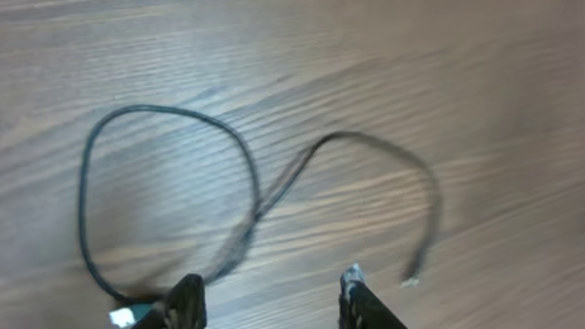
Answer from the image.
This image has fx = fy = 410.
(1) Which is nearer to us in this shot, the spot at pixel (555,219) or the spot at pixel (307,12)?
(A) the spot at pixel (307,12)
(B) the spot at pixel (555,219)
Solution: (A) the spot at pixel (307,12)
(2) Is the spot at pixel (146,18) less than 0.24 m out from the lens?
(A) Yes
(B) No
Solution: (B) No
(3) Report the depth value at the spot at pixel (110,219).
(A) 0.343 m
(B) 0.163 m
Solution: (A) 0.343 m
